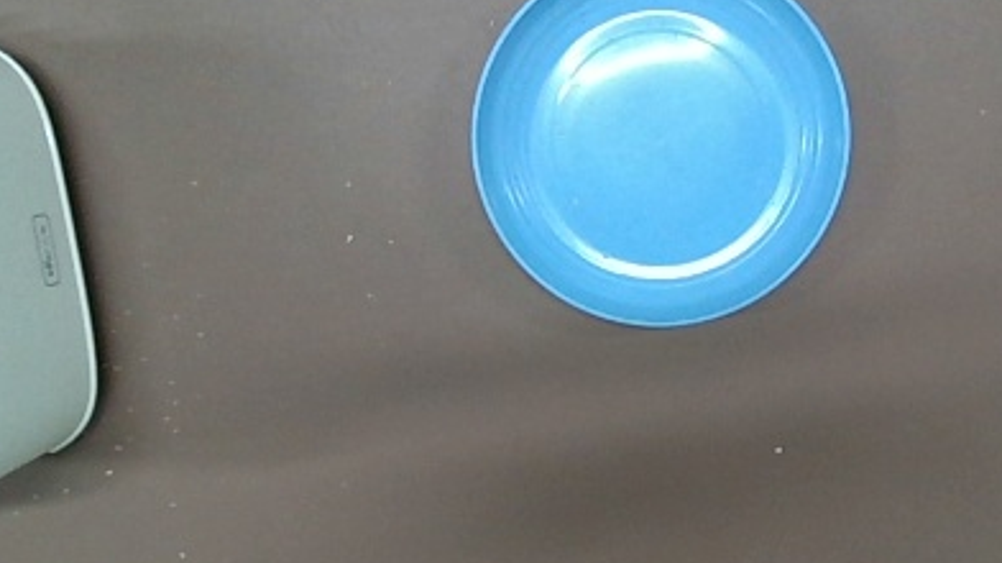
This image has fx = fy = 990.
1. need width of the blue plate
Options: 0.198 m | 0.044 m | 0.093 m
0.198 m
